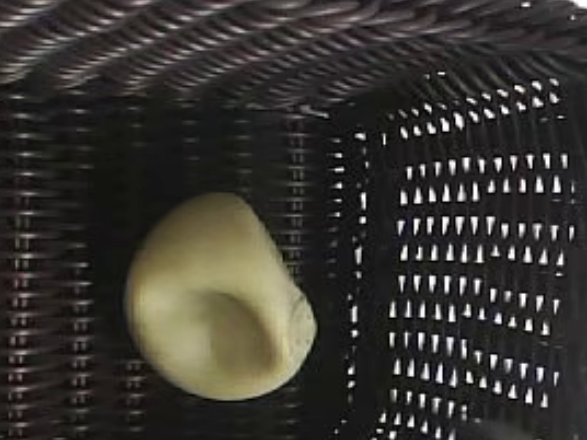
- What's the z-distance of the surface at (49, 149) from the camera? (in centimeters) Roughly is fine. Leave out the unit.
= 31
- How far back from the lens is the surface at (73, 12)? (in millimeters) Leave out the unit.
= 238
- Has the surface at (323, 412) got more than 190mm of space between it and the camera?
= Yes.
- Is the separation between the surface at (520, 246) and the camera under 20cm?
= No.
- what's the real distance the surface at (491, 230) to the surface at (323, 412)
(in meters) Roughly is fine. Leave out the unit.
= 0.09
